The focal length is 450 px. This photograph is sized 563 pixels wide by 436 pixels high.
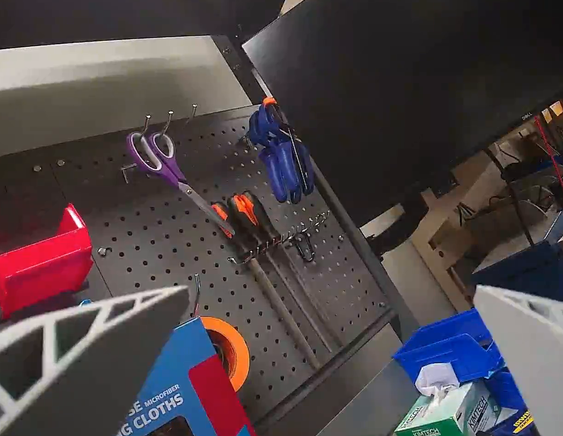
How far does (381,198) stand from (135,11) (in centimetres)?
53.6

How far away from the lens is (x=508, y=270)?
0.953 meters

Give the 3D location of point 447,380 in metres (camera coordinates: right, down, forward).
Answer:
(0.270, 0.272, 0.716)

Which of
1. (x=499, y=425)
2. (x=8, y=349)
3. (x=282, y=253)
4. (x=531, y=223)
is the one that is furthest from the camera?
(x=531, y=223)

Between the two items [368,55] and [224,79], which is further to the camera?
[224,79]

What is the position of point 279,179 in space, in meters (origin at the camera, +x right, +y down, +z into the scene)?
(-0.005, -0.064, 0.781)

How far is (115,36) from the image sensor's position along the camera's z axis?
0.791 m

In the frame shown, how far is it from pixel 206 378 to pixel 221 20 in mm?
738

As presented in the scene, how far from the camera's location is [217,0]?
838 millimetres

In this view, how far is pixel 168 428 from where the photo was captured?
16.09 inches

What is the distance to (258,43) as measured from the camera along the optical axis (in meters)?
0.699

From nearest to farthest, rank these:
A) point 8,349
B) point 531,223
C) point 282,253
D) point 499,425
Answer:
1. point 8,349
2. point 499,425
3. point 282,253
4. point 531,223

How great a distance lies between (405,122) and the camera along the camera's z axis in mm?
649

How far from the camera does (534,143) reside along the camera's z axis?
1.841 metres

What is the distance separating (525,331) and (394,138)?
59.8 cm

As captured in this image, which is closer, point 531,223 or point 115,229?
point 115,229

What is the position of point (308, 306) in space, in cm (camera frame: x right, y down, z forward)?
(4.6, 15.6, 78.4)

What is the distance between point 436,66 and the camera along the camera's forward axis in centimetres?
62.8

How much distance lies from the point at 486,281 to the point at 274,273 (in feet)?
1.764

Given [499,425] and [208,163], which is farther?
[208,163]

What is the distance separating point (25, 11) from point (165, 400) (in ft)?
1.929

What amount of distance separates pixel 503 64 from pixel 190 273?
1.870ft

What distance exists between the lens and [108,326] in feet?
0.292
